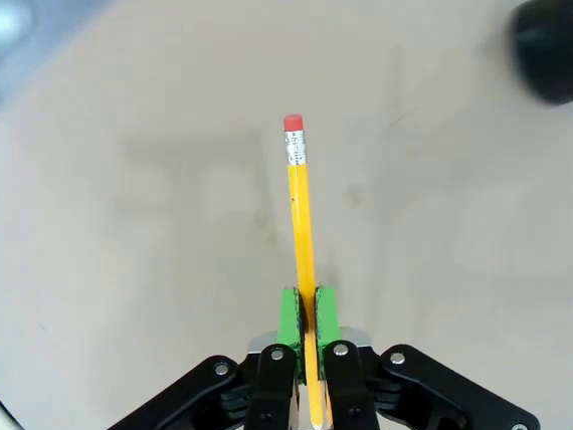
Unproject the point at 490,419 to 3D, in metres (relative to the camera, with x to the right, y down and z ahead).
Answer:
(0.050, 0.051, 0.070)

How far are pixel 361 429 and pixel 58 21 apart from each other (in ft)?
0.928

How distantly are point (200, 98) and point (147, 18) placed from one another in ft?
0.217

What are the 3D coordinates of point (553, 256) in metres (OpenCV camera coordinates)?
(0.209, 0.033, 0.231)

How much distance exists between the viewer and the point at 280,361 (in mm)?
103

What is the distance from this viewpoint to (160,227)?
0.219 meters

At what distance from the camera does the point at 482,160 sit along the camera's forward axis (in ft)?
0.711

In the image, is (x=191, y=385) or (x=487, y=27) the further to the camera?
(x=487, y=27)

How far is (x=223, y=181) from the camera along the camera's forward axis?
215 millimetres

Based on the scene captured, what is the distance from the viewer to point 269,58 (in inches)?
7.95

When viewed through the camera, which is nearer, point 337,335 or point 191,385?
point 191,385

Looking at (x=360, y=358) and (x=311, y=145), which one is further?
(x=311, y=145)

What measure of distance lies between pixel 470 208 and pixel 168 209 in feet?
0.644

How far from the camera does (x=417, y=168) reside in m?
0.217

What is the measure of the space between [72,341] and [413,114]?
0.948 ft

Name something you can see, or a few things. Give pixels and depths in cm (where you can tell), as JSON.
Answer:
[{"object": "pencil", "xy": [301, 258]}, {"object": "pen holder", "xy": [566, 45], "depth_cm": 15.1}]

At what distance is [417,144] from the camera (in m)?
0.214

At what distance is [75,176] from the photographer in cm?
21.2
